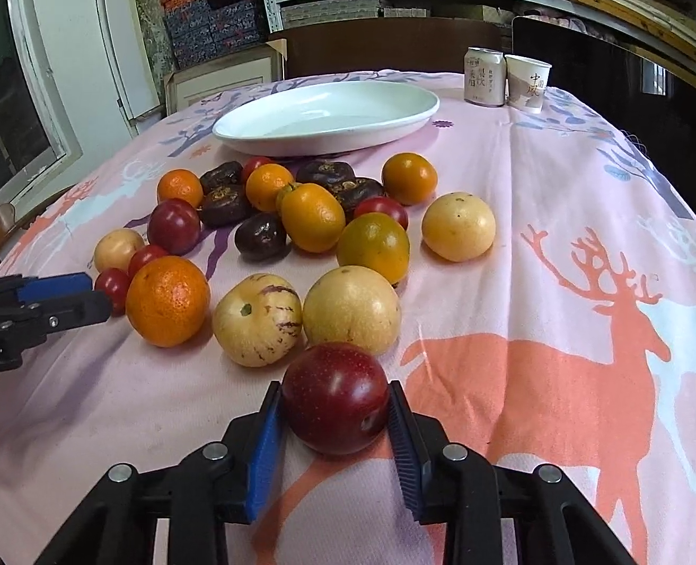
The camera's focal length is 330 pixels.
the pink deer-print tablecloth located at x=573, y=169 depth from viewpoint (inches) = 9.4
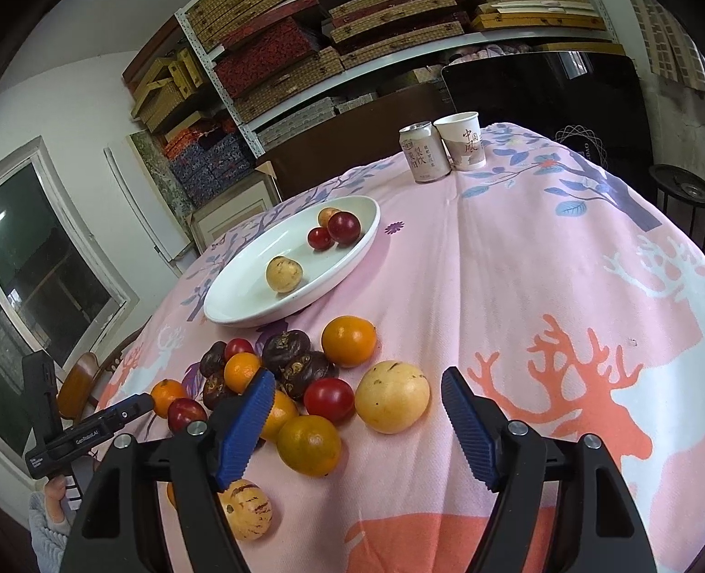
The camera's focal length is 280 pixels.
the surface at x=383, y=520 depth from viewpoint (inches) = 4.1
